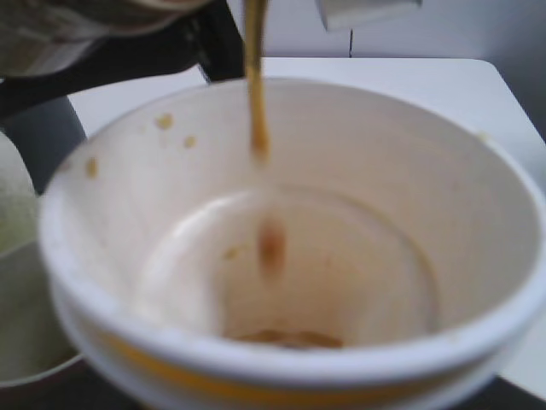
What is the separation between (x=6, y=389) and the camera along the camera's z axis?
0.465 ft

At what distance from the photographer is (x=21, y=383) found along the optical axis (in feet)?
0.468

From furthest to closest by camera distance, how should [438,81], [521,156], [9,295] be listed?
[438,81] > [521,156] > [9,295]

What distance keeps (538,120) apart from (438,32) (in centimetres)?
21.5

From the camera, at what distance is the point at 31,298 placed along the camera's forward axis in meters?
0.207

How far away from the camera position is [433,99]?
20.19 inches

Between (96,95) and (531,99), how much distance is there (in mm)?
615

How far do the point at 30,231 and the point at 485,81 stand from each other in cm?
54.3

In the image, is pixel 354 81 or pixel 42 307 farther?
pixel 354 81

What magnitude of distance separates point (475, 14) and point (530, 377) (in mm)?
480

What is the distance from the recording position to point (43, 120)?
348 mm

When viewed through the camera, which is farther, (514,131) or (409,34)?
(409,34)

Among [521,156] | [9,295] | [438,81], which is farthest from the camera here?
[438,81]

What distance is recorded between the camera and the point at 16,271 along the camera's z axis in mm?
198

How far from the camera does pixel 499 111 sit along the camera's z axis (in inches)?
19.31

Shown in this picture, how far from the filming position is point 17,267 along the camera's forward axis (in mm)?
198

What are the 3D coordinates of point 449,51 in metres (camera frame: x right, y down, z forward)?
(0.253, -0.199, 0.607)

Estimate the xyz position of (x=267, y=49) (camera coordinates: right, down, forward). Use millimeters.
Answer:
(-8, -213, 634)

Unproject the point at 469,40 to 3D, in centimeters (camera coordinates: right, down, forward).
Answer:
(27.6, -21.1, 59.4)

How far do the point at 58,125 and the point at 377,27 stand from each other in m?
0.442

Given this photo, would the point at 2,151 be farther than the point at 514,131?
No

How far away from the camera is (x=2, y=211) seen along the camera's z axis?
23.3cm

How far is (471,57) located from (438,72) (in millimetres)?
74
